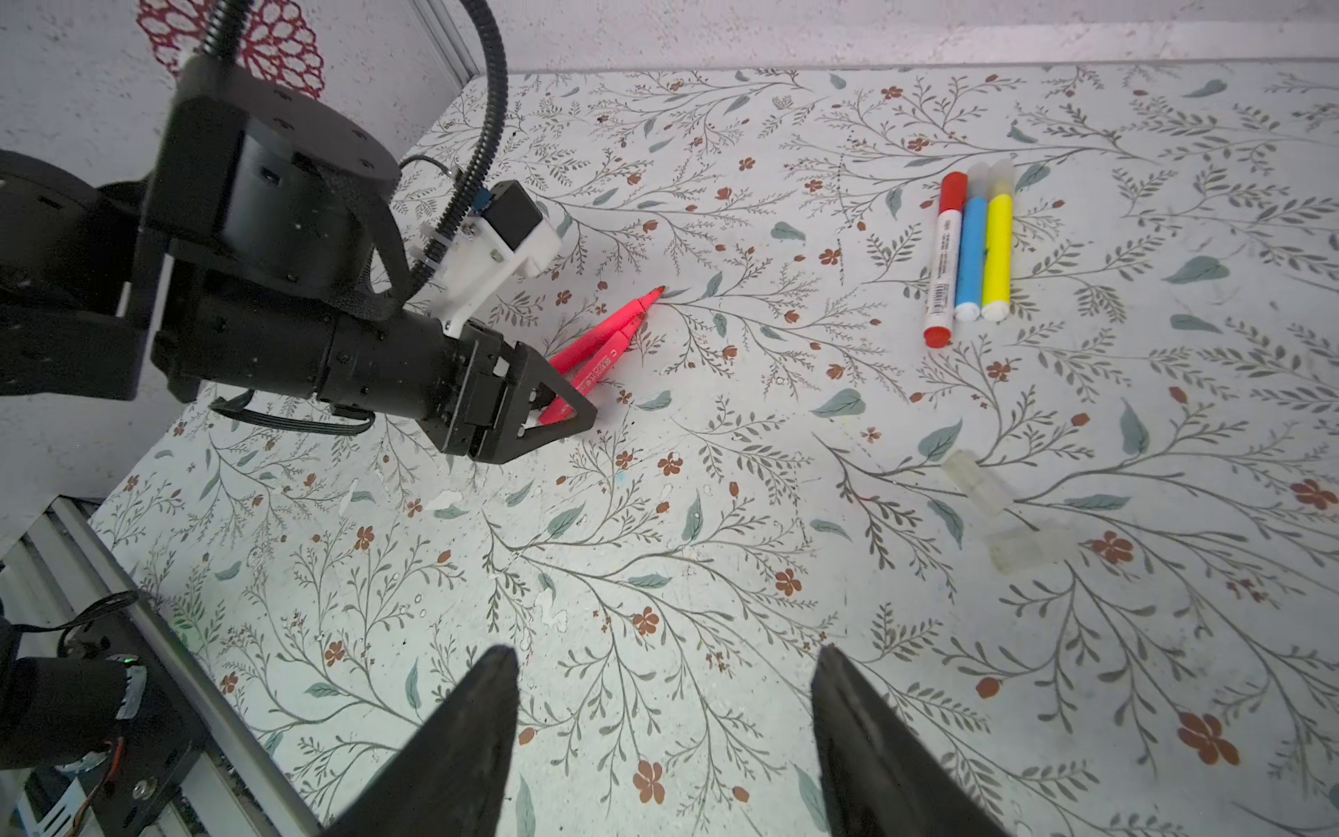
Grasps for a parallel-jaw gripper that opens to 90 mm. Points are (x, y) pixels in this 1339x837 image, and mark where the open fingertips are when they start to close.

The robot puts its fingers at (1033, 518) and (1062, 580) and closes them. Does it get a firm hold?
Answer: Yes

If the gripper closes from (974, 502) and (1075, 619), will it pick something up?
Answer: Yes

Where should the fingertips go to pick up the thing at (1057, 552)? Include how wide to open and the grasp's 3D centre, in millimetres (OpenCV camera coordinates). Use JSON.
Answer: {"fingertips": [[1006, 519], [1061, 585]], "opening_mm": 36, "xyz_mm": [193, 71, 245]}

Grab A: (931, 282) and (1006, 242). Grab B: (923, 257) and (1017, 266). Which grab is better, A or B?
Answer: B

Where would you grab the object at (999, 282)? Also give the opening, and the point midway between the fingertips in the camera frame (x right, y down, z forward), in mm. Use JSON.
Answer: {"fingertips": [[916, 257], [1025, 262]], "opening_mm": 67, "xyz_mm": [216, -98, 331]}

